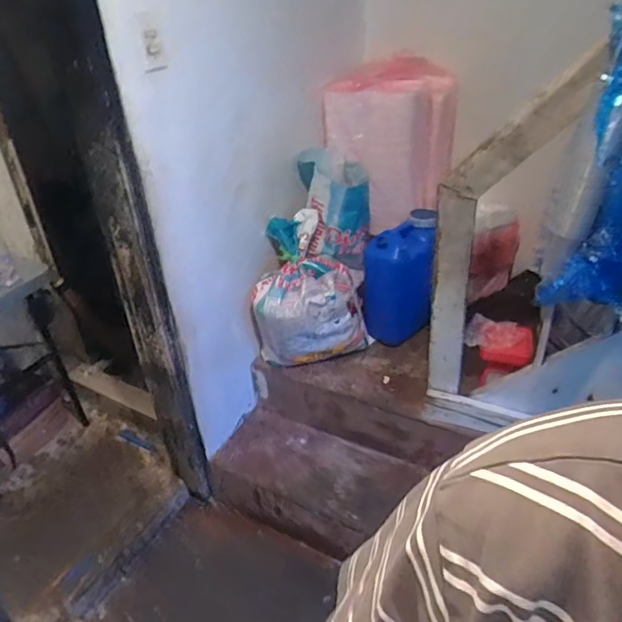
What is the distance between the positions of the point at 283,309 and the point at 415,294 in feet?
1.816

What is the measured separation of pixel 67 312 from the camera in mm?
2225

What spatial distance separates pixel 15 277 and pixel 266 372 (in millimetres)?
918

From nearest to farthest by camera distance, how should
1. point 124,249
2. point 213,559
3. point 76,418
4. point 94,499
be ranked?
point 124,249
point 213,559
point 94,499
point 76,418

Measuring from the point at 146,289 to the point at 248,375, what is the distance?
0.636 m

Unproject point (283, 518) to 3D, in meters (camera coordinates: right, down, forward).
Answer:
(-0.088, 0.673, 1.682)

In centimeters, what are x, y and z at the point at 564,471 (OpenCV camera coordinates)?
(10.2, 6.4, 20.9)

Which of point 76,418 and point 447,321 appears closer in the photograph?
point 447,321

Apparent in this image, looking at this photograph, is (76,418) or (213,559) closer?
(213,559)

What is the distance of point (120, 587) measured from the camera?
1.590 m

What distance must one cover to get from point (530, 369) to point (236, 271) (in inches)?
40.09

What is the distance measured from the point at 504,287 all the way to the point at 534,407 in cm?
81.5

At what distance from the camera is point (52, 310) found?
2.145m

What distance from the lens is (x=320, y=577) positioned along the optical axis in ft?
5.319

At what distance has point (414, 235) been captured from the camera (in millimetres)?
1843

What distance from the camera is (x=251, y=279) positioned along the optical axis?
6.143 ft

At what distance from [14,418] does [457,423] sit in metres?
1.693

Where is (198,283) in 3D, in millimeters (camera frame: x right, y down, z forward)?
(-394, -95, 1820)

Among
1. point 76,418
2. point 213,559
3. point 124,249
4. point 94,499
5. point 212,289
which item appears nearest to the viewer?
point 124,249

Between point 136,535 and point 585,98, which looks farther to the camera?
point 136,535

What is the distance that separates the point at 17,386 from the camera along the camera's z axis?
2095 mm

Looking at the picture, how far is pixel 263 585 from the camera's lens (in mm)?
1581

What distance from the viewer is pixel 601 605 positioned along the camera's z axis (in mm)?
192
